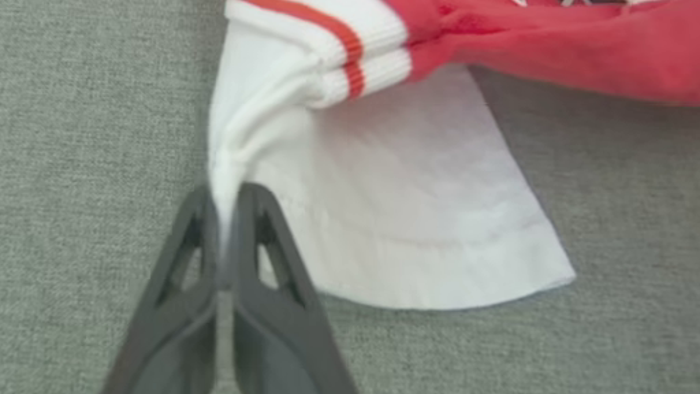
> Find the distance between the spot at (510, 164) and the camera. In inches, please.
It's roughly 7.8 in from the lens.
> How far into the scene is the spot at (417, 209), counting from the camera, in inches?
Close to 7.1 in.
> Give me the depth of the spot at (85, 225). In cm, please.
I'd say 16.1 cm.
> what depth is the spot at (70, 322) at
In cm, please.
It's about 15.2 cm away.
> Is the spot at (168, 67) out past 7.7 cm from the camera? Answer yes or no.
yes
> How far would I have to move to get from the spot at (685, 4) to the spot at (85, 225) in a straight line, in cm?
I'd say 15.8 cm.
